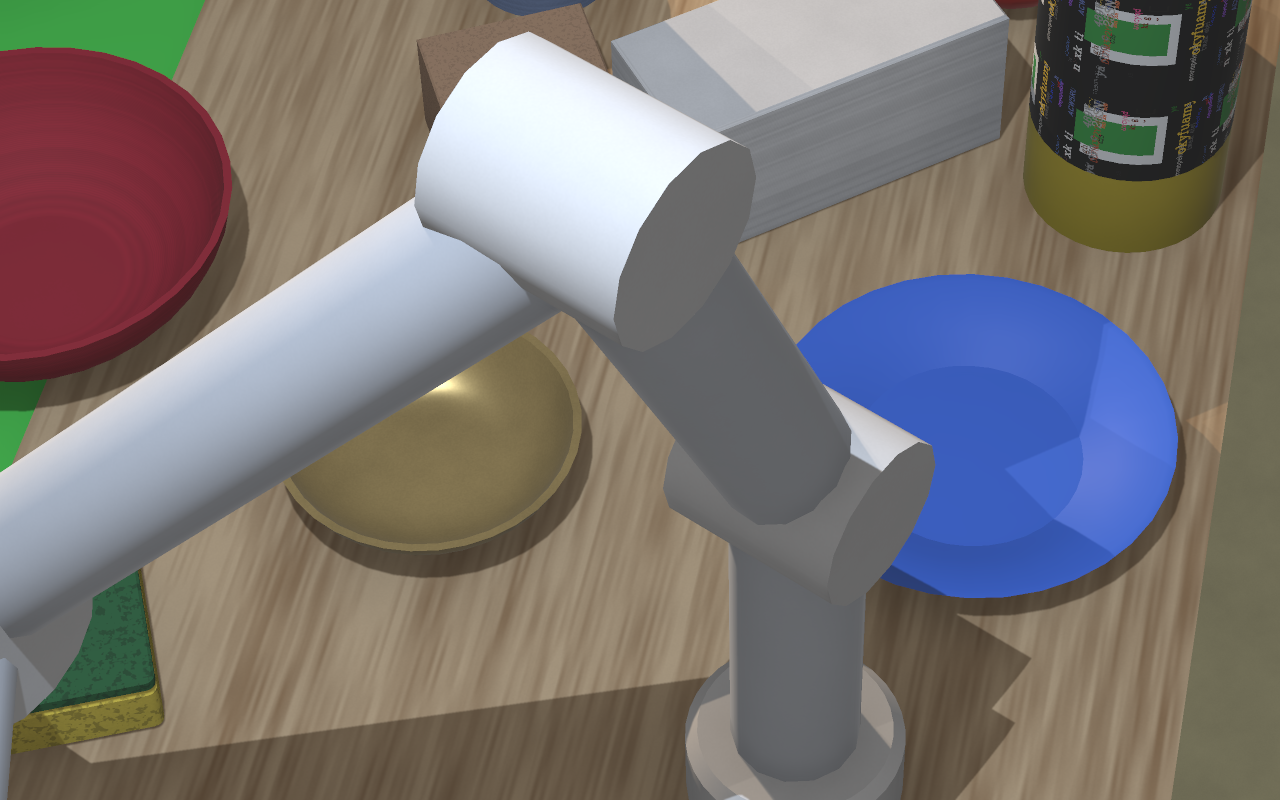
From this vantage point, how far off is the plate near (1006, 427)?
124 cm
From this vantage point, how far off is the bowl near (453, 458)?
124 cm
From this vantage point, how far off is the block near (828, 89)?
126 cm
